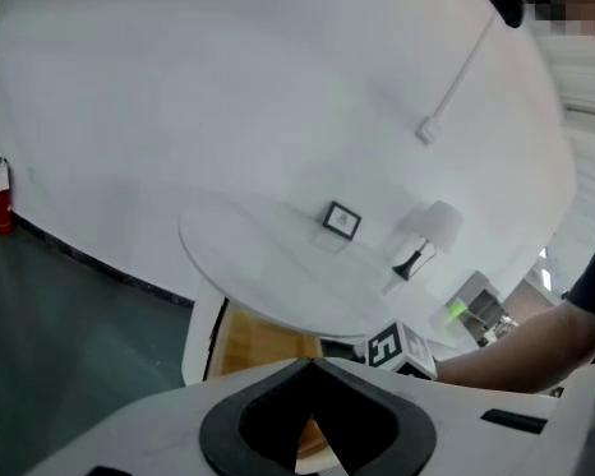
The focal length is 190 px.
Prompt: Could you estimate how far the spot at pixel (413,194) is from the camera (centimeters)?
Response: 79.6 centimeters

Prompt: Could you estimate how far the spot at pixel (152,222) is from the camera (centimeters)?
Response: 73.8 centimeters

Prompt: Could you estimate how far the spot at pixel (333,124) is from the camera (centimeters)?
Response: 66.1 centimeters

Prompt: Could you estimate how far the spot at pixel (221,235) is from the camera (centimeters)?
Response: 35.7 centimeters

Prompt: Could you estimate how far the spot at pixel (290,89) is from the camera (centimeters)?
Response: 60.0 centimeters

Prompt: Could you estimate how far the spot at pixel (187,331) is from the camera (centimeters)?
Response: 83.0 centimeters

